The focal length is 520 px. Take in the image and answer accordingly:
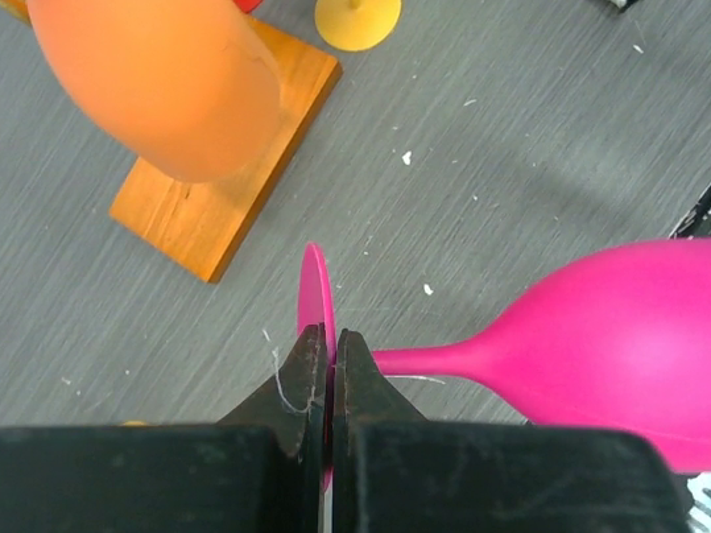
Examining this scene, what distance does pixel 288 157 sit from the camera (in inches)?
17.06

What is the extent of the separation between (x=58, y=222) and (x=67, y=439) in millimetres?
529

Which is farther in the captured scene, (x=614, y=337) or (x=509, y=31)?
(x=509, y=31)

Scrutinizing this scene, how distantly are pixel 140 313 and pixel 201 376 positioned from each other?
0.08 m

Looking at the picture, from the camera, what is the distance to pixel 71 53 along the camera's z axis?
175mm

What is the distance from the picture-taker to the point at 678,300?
14.5 centimetres

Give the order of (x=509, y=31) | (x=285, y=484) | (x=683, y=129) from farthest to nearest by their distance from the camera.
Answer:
1. (x=509, y=31)
2. (x=683, y=129)
3. (x=285, y=484)

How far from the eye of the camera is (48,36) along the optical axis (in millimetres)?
174

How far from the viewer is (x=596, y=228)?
1.253ft

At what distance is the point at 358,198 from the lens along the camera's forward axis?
1.389 feet

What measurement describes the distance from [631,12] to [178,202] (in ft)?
1.26

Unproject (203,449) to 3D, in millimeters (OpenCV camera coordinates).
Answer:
(-10, 12, 33)

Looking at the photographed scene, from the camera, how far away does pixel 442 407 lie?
392mm

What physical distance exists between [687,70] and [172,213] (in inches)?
16.17

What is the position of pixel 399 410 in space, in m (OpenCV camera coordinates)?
(0.007, 0.024, 0.086)

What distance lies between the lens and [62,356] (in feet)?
1.54

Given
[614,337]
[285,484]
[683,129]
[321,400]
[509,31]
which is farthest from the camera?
[509,31]

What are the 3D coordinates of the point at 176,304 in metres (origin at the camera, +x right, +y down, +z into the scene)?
(-0.159, 0.033, 0.450)

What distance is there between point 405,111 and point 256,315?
8.19 inches

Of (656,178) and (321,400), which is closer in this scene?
(321,400)

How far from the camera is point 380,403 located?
90mm

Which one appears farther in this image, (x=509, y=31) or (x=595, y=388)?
(x=509, y=31)

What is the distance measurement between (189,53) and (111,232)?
337 mm
